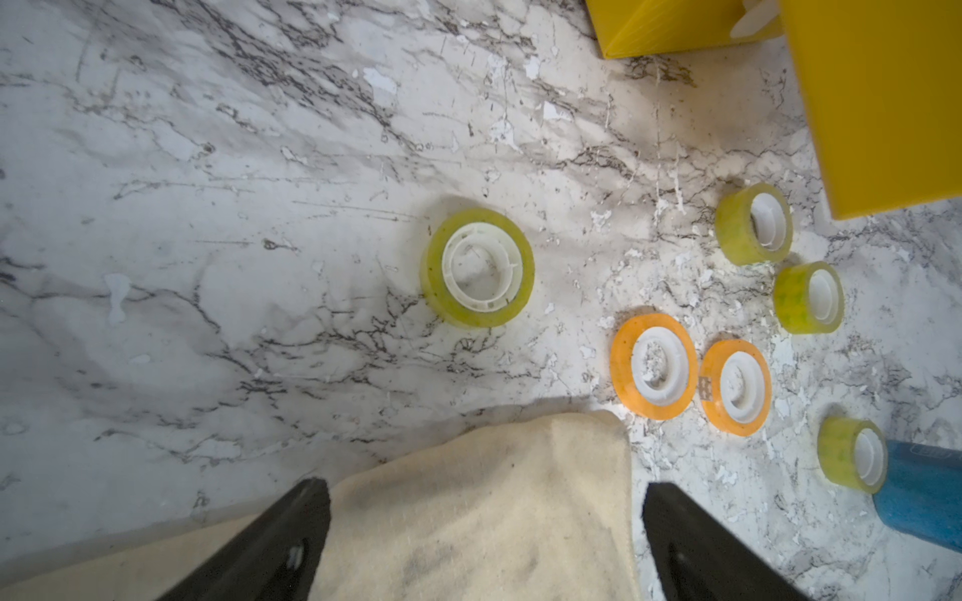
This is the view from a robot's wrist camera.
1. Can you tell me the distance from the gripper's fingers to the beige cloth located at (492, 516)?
59 mm
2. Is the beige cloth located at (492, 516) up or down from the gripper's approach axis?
down
